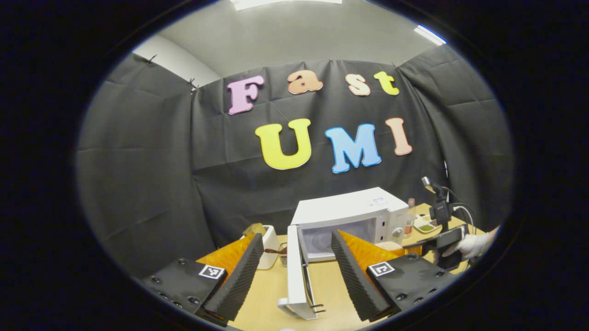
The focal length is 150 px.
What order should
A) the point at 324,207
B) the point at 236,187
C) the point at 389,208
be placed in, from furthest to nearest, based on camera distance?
the point at 236,187, the point at 324,207, the point at 389,208

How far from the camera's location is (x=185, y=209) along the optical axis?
0.67 metres

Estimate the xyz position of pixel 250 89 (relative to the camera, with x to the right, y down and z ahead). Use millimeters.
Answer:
(-324, -666, 927)

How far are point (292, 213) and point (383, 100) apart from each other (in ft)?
3.80

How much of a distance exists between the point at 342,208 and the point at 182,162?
93.7 centimetres

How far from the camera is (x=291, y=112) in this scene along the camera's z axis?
0.91 metres

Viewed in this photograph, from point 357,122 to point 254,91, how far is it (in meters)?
0.79

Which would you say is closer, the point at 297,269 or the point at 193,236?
the point at 297,269

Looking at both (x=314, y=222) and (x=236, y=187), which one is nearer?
(x=314, y=222)

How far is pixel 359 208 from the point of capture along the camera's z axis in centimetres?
49.4

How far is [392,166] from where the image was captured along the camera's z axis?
34.78 inches

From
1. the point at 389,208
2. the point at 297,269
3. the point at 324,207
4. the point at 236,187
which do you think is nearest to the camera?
the point at 297,269

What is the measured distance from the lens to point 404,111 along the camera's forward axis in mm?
865

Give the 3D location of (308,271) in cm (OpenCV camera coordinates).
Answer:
(6.0, 47.8, 45.4)

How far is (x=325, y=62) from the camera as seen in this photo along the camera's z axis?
36.07 inches

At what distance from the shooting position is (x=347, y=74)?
902 millimetres

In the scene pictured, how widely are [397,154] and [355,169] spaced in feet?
1.24

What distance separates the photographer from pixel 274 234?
2.157ft

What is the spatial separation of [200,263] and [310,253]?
0.62 metres

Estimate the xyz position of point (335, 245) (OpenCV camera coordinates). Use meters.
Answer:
(0.041, 0.085, 0.119)

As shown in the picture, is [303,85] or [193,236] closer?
[193,236]

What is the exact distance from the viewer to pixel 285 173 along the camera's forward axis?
2.893 ft

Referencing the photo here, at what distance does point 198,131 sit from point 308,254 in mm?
1086
